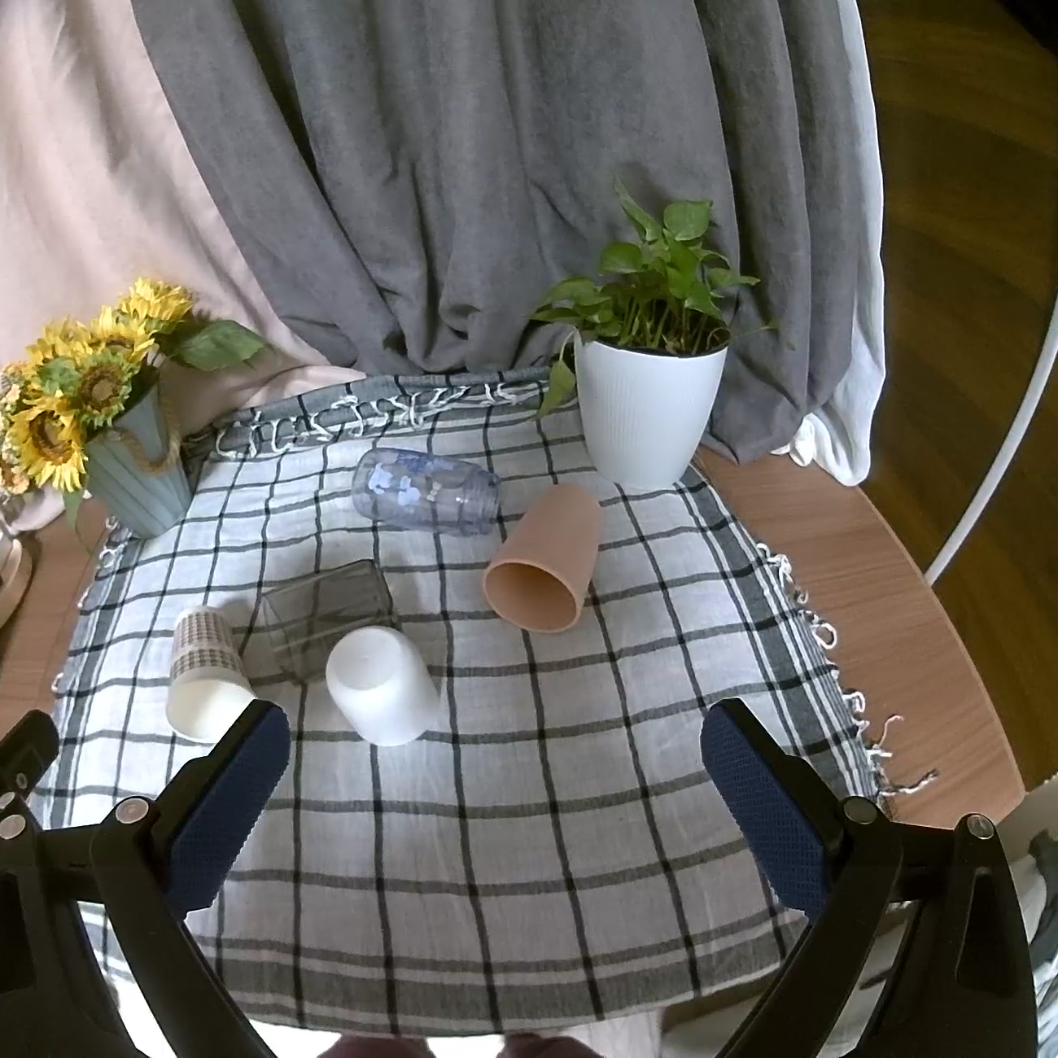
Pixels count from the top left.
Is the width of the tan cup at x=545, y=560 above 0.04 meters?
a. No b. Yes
b. Yes
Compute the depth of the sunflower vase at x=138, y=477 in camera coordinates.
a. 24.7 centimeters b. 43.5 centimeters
b. 43.5 centimeters
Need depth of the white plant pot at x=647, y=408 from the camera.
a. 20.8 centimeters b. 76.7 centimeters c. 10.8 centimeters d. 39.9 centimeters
d. 39.9 centimeters
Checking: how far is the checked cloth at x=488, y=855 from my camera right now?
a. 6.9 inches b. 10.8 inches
b. 10.8 inches
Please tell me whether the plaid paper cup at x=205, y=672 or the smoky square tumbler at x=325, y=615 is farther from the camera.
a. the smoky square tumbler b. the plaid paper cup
a. the smoky square tumbler
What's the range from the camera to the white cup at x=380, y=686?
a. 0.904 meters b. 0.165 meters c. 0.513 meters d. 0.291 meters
d. 0.291 meters
